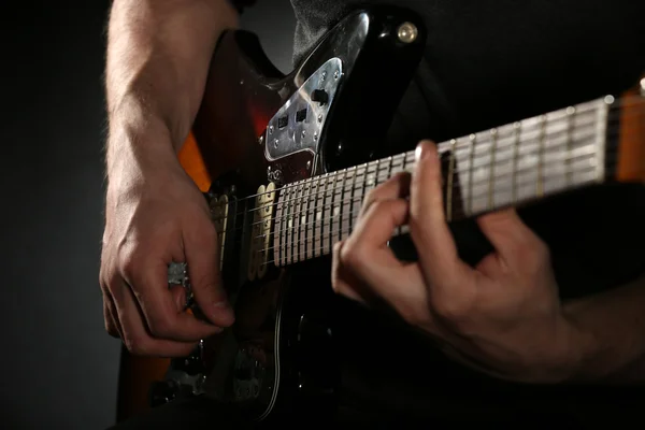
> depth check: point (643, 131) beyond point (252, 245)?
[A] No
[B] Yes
A
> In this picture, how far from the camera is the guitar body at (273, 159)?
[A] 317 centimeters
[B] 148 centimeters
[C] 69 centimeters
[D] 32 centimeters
C
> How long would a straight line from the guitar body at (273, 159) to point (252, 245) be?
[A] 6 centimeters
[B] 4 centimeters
A
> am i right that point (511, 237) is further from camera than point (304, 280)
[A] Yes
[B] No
B
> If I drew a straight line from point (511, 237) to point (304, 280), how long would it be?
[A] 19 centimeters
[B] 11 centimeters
A
